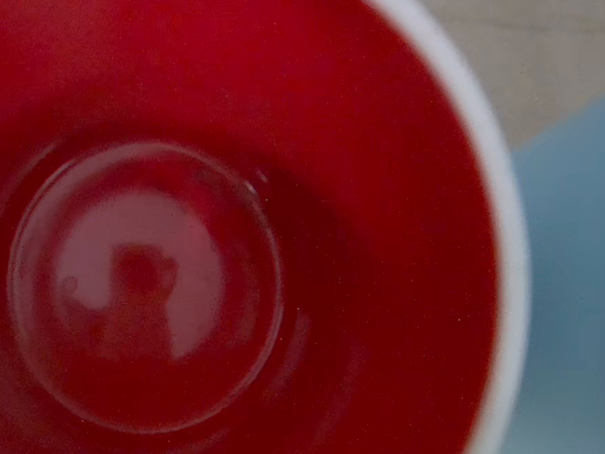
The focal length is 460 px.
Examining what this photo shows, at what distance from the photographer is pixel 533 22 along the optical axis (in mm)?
182

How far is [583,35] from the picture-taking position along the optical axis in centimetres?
18.6

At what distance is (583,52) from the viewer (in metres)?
0.185

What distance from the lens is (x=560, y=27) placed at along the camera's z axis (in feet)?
0.606
